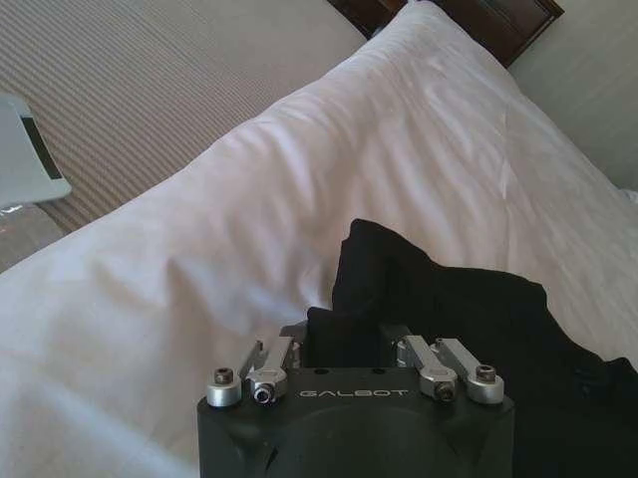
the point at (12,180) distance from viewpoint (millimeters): 352
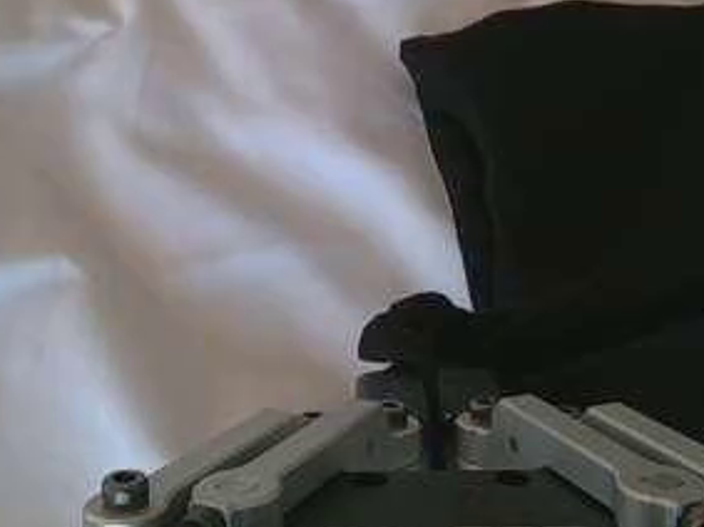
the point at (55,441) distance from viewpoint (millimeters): 261
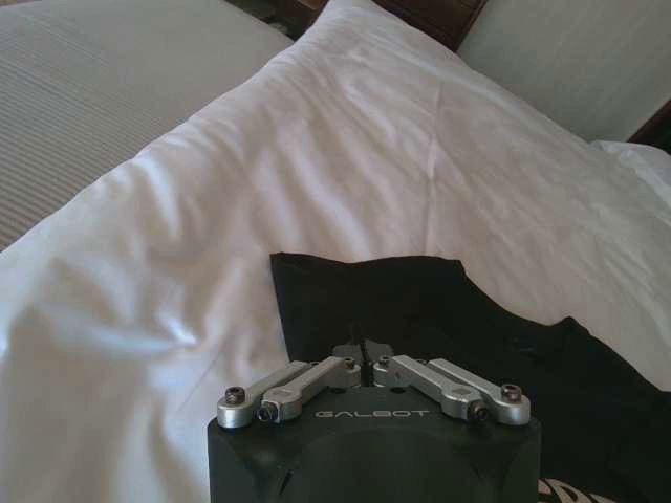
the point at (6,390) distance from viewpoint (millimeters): 197
